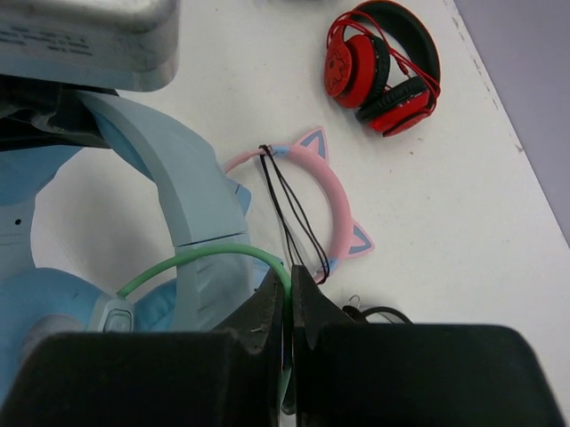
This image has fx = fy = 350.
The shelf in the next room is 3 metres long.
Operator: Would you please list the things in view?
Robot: Red and black headphones, pink cat-ear item, light blue curved parts, green cord, black cables, dark gripper jaws, white surface
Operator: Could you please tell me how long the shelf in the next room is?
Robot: 3 metres
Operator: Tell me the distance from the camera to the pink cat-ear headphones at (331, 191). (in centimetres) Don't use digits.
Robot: Forty-five centimetres.
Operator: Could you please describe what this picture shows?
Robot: A robot's wrist camera looks down at a white surface holding red and black headphones and a pink and blue cat-ear headband-shaped item, with light blue curved parts and dark gripper jaws in the foreground.
